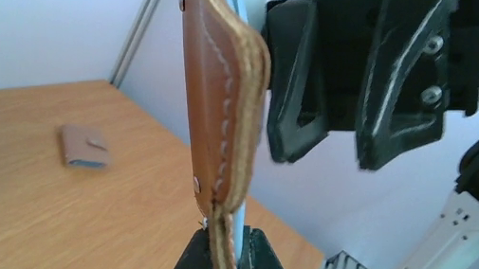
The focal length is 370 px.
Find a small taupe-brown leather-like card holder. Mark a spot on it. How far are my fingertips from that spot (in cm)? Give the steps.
Where the fingertips would meet: at (228, 249), depth ≈ 9.5 cm
Small taupe-brown leather-like card holder: at (83, 144), depth ≈ 68.8 cm
Forward = object depth − fingertip depth = 68.8 − 9.5 = 59.3 cm
Right of the fingertips ≈ -26.4 cm
Down from the fingertips ≈ 1.6 cm
Straight-line distance = √(forward² + right² + down²) = √(59.3² + (-26.4)² + 1.6²) = 64.9 cm
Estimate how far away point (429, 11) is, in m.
0.14
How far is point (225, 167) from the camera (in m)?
0.07
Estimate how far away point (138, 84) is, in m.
1.01
